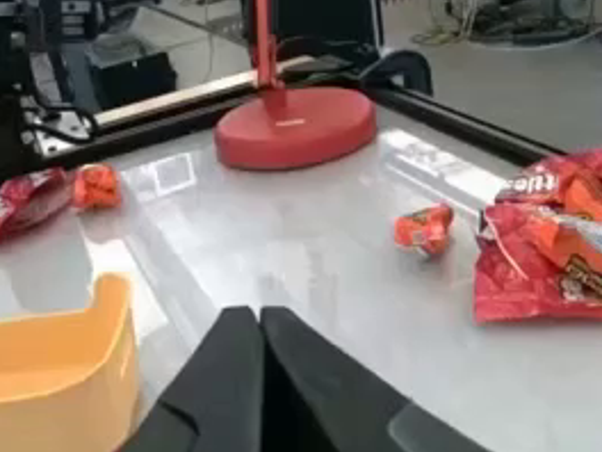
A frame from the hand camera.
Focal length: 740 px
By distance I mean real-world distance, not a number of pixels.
(1) Say how far the point at [334, 361] is from the point at [60, 17].
Solution: approximately 21.1 inches
(2) I need the depth offset of the point at [60, 17] relative to the point at [381, 409], please.
Solution: approximately 18.9 inches
(3) Give me the depth of the point at [537, 108].
Solution: approximately 123.5 inches
(4) what is distance of the point at [537, 409] to the camera
Solution: approximately 13.5 inches
(5) The point at [334, 361] closer than 7 inches to the lens? Answer yes or no.
Solution: yes
(6) Distance, the point at [238, 416] to the point at [537, 409]?
Solution: approximately 11.7 inches
(7) Quick check: how far is the point at [381, 409] from the point at [537, 108]?
Solution: approximately 127.2 inches
(8) The point at [238, 416] nearer to the lens than the point at [128, 270]? Answer yes or no.
Solution: yes
